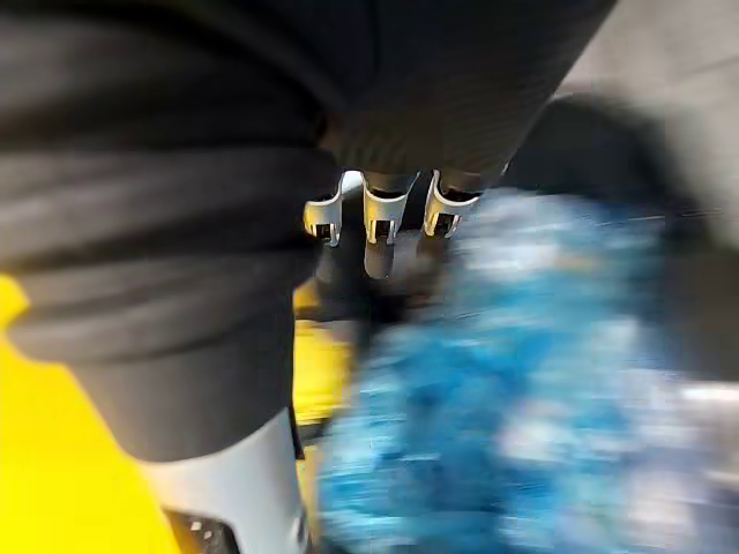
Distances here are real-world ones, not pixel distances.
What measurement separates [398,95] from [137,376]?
62mm

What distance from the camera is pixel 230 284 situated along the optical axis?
0.175 feet

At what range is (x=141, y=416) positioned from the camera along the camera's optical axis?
0.054 meters

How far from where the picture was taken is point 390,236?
0.156 metres

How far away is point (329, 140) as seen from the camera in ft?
0.201

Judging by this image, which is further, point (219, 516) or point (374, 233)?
point (374, 233)

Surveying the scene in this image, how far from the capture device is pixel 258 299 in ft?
0.187

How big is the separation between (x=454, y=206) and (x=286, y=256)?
0.088 m

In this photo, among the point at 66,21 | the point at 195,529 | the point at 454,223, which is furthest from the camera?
the point at 454,223

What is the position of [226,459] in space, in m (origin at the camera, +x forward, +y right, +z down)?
(0.059, -0.022, 0.028)

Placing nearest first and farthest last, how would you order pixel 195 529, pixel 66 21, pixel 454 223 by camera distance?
1. pixel 66 21
2. pixel 195 529
3. pixel 454 223

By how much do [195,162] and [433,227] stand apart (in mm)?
120

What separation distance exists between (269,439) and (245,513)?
0.040 feet

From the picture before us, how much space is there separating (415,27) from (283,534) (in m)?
0.089

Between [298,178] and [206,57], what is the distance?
0.80 inches

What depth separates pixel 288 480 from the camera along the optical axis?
68 millimetres

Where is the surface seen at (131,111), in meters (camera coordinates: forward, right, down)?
(0.040, -0.026, -0.020)

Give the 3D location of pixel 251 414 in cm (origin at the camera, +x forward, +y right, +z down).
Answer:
(6.1, -1.9, 2.2)

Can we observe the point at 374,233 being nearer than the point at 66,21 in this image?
No

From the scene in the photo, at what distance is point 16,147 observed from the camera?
3.8cm

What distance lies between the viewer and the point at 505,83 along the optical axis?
6.2cm

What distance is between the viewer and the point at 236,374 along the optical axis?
5.8cm

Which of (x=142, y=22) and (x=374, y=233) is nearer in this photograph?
(x=142, y=22)
